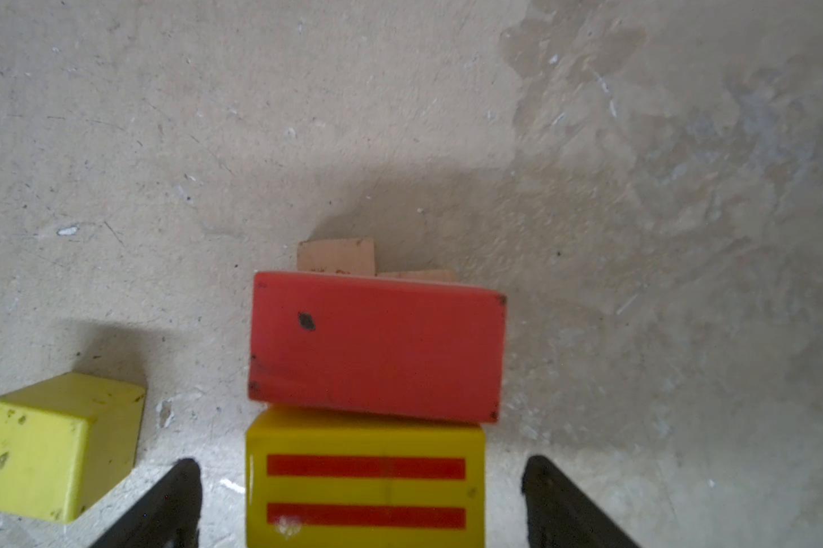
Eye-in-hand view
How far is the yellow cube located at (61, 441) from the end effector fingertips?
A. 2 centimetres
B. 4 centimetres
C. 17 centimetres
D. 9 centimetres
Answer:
D
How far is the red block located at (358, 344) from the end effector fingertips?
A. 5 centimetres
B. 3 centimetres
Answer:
B
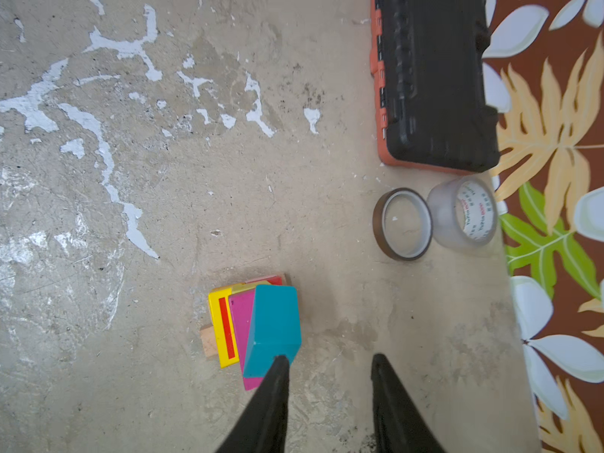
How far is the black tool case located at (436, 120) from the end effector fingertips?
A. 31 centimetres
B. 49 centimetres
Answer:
A
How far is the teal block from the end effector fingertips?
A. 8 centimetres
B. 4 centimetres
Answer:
A
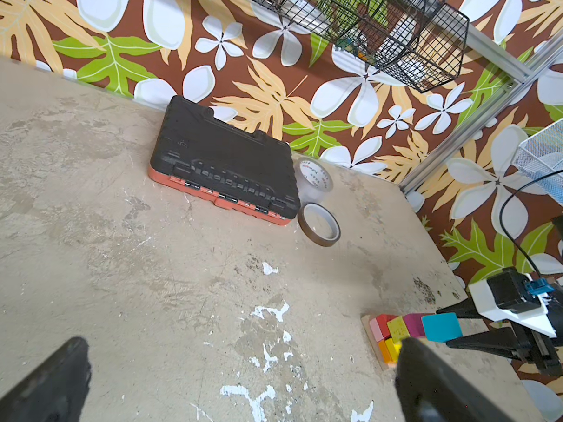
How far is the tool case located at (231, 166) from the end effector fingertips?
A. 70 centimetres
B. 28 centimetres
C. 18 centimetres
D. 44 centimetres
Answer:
D
